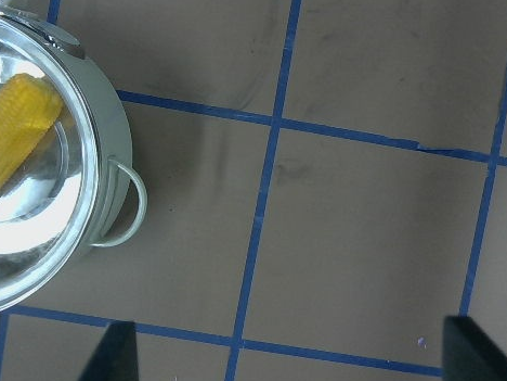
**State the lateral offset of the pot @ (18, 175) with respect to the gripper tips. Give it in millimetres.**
left by 213

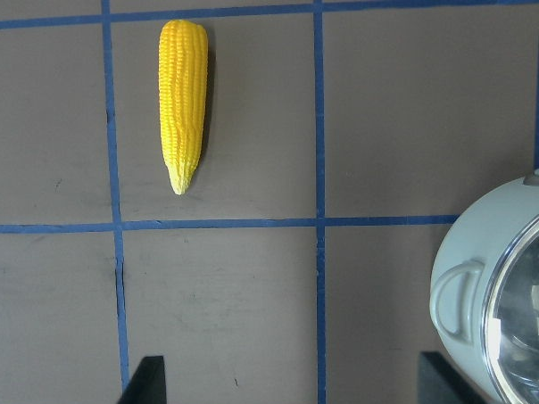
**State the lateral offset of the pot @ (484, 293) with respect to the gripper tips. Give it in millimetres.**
right by 179

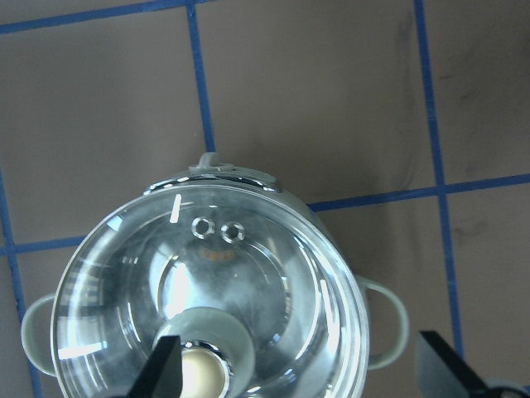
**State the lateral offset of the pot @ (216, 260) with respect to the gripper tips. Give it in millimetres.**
left by 58

